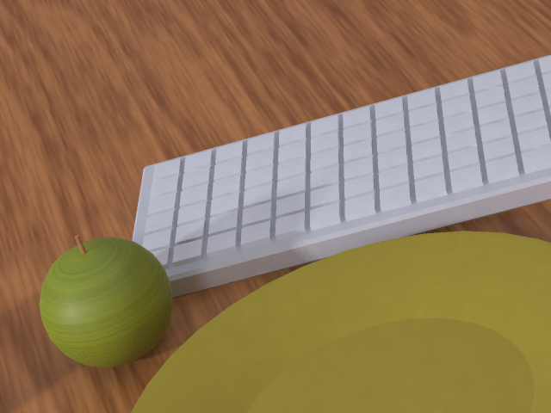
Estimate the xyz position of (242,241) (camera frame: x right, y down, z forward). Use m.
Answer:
(-0.017, 0.018, 0.955)

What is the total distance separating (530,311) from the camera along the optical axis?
2.744 ft

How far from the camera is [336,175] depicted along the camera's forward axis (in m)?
0.98

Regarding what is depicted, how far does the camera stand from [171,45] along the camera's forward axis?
4.046 ft

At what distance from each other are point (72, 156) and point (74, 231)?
3.75 inches

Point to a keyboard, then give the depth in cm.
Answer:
(350, 179), 97.5 cm

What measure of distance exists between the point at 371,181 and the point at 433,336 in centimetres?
13.5

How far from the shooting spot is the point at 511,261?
866 mm

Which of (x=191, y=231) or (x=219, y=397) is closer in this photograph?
(x=219, y=397)

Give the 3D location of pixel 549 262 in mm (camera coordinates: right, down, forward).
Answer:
(128, 26, 853)

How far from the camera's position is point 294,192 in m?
0.98

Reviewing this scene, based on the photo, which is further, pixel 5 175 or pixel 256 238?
pixel 5 175

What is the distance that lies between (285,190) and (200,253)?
0.06 metres

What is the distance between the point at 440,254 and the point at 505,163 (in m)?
0.07

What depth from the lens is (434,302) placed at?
2.859 ft

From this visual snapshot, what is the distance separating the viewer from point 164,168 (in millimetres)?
1051

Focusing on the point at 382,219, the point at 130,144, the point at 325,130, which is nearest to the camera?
the point at 382,219

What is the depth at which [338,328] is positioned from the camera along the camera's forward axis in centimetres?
88.1
